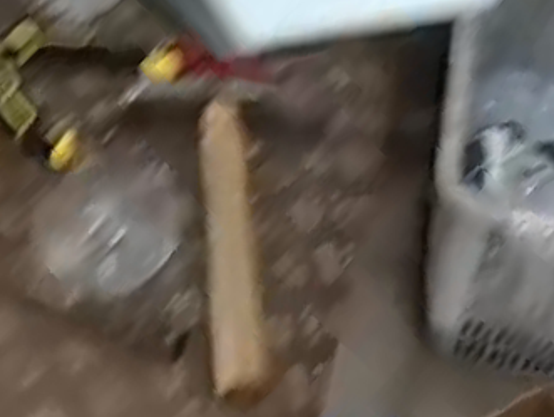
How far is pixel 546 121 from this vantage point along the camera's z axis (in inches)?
67.68

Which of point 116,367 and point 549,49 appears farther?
point 549,49

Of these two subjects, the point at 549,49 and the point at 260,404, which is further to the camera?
the point at 549,49

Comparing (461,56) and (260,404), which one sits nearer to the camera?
(260,404)

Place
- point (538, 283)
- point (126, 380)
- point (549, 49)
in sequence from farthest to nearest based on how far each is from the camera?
point (549, 49) > point (538, 283) > point (126, 380)

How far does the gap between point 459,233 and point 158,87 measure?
0.783 meters

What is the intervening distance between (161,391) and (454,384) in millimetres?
997

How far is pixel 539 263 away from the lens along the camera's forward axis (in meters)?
1.290

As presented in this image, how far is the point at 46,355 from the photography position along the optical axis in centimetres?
50.5

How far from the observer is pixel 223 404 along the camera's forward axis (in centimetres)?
50.0

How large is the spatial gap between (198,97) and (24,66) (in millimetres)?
132

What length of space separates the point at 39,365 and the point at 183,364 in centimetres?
7.1

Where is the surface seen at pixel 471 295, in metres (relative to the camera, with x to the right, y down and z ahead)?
(0.255, 0.115, 1.365)

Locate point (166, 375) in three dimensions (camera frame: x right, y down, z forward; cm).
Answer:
(-5.5, 8.3, 50.7)

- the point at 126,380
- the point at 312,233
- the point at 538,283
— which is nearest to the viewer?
the point at 126,380

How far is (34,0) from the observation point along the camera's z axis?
2.427 ft

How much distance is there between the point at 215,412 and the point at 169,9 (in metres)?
0.326

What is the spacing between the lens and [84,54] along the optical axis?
2.239 ft

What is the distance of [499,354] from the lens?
142.6cm

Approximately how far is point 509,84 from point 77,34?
1141mm

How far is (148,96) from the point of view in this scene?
638 millimetres

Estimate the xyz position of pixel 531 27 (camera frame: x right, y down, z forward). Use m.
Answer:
(0.417, -0.296, 1.733)

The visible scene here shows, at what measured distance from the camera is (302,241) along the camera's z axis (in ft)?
1.995
